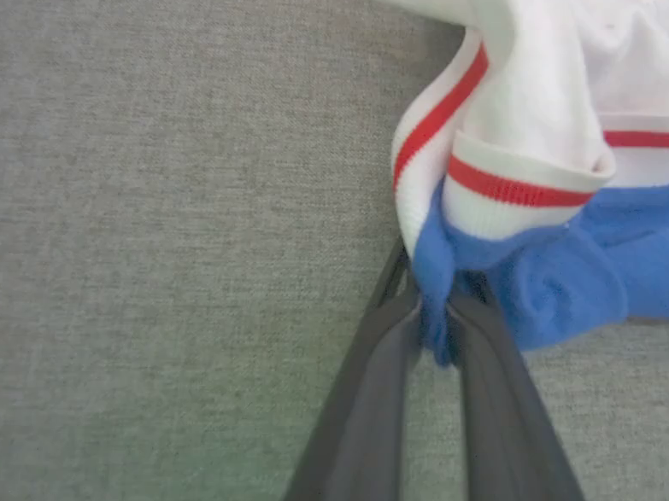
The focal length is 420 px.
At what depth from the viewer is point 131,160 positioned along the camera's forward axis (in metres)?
0.13

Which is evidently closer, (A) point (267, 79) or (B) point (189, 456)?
(B) point (189, 456)

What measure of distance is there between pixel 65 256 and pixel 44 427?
4.3 cm

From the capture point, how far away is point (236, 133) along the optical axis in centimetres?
13.5

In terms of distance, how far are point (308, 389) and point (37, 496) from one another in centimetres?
6.7

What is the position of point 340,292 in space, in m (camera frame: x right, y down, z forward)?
(0.002, 0.012, 0.124)

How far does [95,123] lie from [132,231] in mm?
38

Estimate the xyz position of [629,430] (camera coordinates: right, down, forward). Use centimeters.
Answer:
(8.6, 5.4, 11.4)

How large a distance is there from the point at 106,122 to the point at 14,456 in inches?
3.57

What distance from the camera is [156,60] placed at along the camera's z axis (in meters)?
0.14

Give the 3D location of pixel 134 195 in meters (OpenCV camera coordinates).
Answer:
(-0.056, -0.016, 0.131)

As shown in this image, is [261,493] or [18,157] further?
[18,157]

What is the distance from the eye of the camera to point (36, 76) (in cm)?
14.3

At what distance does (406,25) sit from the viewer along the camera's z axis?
0.475 ft

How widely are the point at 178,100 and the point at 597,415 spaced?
0.521 ft

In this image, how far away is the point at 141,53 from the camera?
5.65 inches

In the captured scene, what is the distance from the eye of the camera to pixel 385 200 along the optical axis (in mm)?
126

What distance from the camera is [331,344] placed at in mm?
121

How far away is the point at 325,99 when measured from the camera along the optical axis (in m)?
0.14
